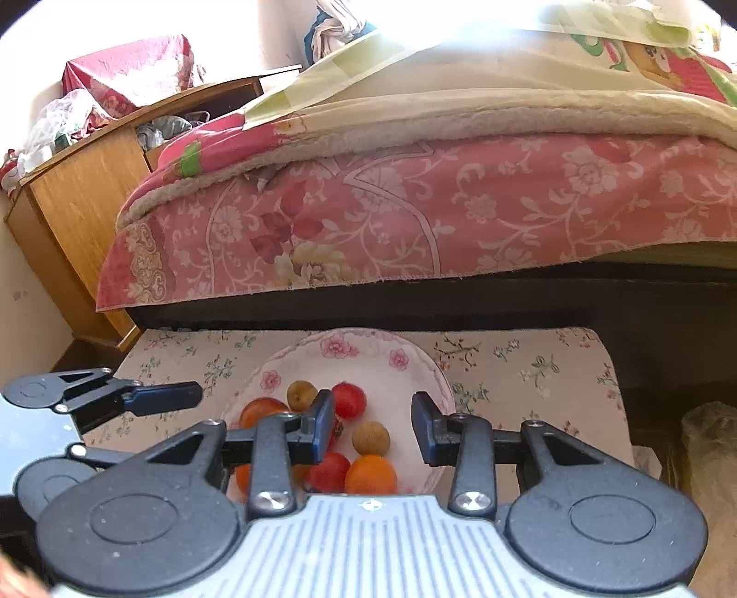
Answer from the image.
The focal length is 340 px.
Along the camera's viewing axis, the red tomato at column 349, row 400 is 23.7 cm out.
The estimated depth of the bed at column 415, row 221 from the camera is 25.4 cm.
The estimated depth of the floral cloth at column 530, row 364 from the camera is 24.7 cm.
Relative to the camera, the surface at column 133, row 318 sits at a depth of 44.9 cm.
